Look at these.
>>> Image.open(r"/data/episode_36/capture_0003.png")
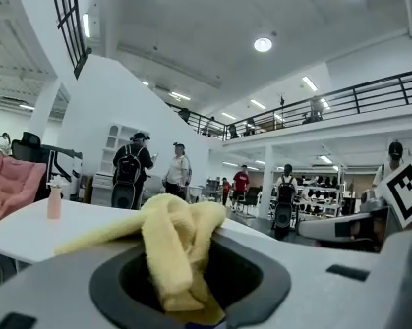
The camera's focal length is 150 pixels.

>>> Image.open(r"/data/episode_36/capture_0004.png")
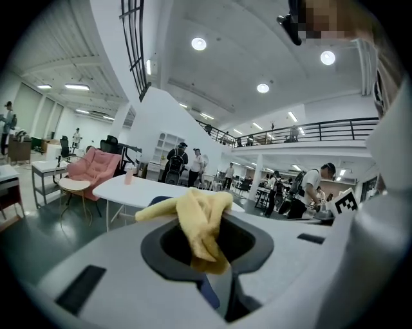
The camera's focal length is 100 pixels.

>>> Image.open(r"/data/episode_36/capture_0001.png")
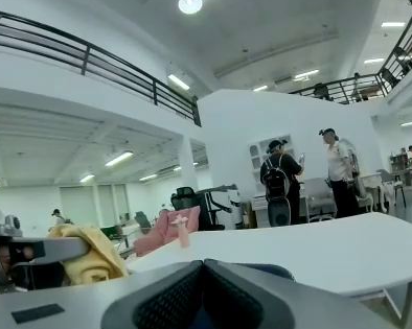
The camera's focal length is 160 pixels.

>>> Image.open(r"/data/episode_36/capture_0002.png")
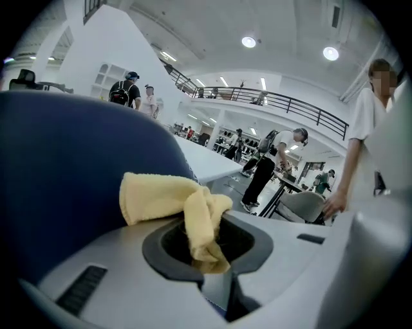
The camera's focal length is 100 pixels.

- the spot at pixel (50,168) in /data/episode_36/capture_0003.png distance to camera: 1.41 m
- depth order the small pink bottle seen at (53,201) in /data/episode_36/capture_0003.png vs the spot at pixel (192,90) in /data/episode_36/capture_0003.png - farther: the spot at pixel (192,90) in /data/episode_36/capture_0003.png
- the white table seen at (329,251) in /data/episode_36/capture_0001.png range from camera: 0.41 m
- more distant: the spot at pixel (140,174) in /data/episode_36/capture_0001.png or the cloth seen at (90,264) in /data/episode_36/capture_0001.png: the spot at pixel (140,174) in /data/episode_36/capture_0001.png
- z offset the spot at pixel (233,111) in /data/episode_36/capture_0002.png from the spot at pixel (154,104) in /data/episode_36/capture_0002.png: 2.28 m
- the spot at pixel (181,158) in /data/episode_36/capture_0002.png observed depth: 0.11 m
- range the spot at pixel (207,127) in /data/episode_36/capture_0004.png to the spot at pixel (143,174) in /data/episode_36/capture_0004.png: 4.83 m
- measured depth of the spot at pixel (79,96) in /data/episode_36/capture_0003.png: 2.44 m
